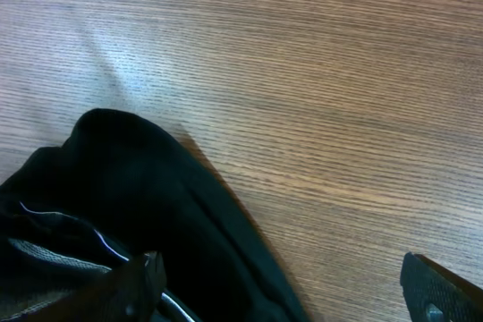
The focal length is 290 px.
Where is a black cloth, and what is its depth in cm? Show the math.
Pixel: (121, 178)
Endpoints: (56, 147), (293, 292)
Size in the image = sqrt((293 - 56)^2 + (292 - 147)^2) = 278 px
True size ≈ 18.5 cm
Distance = focal length * true size / size in the image = 290 * 18.5 / 278 = 19.3 cm
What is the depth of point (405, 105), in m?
0.184
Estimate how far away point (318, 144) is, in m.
0.187
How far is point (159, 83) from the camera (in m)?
0.197
